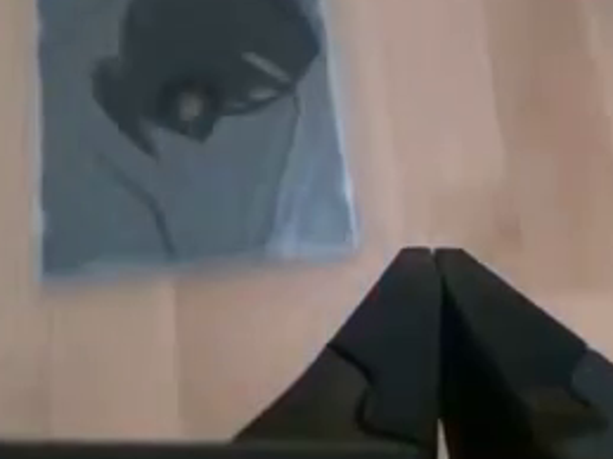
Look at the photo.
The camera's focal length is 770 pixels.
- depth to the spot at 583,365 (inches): 2.7
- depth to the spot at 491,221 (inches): 12.4
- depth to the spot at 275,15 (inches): 12.9
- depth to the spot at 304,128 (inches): 12.5
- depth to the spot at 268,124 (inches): 12.5
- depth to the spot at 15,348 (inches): 11.4
